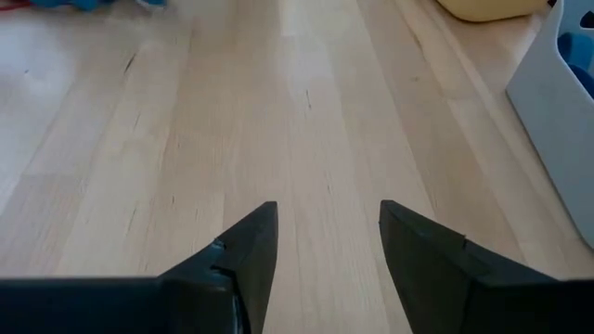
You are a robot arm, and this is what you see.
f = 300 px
To aim the arm at the grey basket at (x=549, y=96), jog it 17.6 centimeters to the right and 2.6 centimeters up.
In the pointing direction, the distance still to close between the jaws and the grey basket at (x=549, y=96) is 12.9 centimeters.
